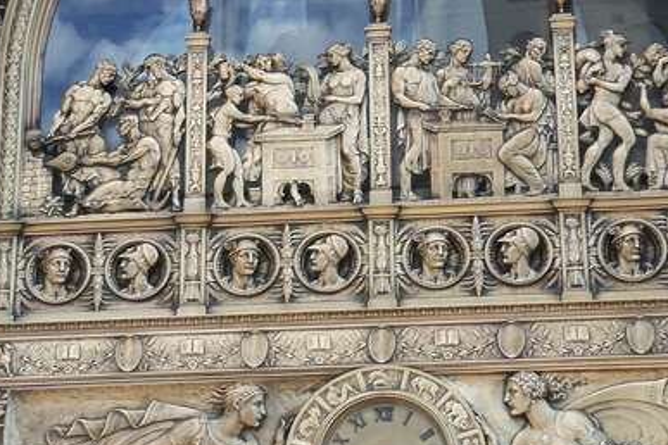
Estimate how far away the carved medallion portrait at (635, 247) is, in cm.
1266.7
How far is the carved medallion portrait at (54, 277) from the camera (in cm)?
1289.5
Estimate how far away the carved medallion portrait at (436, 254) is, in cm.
1274.5
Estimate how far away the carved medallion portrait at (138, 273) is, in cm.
1286.3
